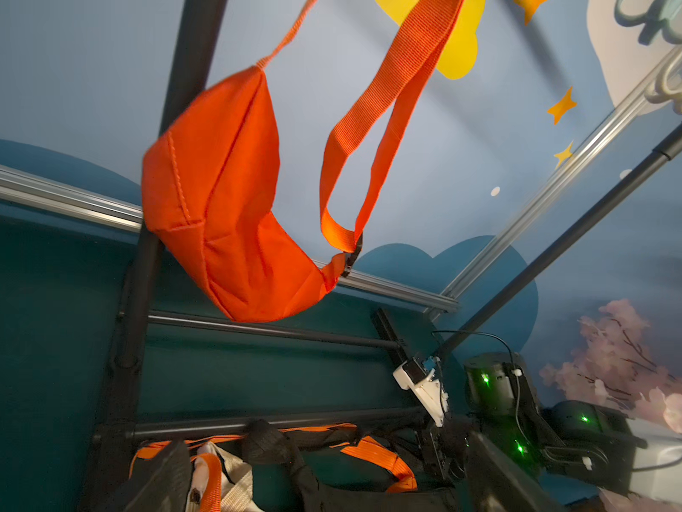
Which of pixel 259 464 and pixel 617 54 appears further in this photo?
pixel 617 54

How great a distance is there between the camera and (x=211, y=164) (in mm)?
174

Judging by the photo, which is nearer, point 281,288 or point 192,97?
point 192,97

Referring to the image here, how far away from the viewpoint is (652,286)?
650mm

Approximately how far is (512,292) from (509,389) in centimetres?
24.5

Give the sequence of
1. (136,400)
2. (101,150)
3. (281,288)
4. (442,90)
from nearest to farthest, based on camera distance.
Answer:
1. (281,288)
2. (136,400)
3. (101,150)
4. (442,90)

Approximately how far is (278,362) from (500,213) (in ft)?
2.39

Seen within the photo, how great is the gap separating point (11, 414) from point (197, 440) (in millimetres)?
173

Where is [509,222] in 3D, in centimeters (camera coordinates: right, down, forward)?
(49.2, -8.7, 87.7)

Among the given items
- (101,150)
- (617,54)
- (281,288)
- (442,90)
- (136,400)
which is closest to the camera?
(281,288)

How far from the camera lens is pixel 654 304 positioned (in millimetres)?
641

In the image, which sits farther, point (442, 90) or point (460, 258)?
point (460, 258)

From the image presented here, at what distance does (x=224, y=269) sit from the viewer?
208mm

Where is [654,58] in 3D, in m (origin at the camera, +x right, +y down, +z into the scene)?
(0.686, -0.405, 0.697)

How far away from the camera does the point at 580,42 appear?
1.962 ft

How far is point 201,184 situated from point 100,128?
344 mm

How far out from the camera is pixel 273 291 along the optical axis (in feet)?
0.81

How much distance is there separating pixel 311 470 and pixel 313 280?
0.869 ft

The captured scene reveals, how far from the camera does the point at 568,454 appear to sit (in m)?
0.31

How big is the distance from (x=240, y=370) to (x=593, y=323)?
2.640ft

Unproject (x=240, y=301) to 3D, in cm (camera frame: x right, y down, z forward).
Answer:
(-8.4, 3.6, 23.1)

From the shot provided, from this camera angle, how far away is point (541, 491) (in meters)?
0.07

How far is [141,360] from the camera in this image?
0.31 meters
